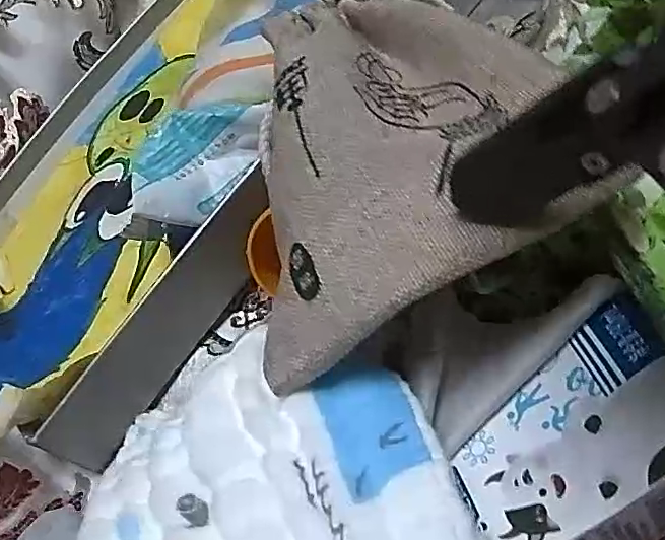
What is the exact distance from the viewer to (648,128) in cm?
11.2

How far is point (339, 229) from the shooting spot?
0.170 meters

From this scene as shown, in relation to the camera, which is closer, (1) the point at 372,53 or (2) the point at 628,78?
(2) the point at 628,78

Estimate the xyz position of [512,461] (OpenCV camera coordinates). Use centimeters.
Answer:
(4.5, 4.6, 18.0)

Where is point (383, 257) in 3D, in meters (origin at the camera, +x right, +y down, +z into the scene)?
(0.011, -0.003, 0.162)

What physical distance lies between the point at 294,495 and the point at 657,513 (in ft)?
0.284

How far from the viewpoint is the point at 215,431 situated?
0.188 meters

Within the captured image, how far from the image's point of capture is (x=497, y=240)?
0.154 m

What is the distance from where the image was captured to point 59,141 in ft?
1.601

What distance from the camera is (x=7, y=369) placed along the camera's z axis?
0.334 metres

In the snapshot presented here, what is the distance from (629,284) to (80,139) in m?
0.400

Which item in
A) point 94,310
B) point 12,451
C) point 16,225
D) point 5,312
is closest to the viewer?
point 12,451

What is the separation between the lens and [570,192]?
0.141 m

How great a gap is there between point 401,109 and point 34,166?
37.7 cm

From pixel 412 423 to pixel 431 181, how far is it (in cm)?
5.6

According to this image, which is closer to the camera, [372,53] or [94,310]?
[372,53]

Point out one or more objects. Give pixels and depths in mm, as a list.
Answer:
- colourful cartoon cloth (111, 159): 458 mm
- white printed box (588, 454): 170 mm
- grey tray (131, 373): 294 mm

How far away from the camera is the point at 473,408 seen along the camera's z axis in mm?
194
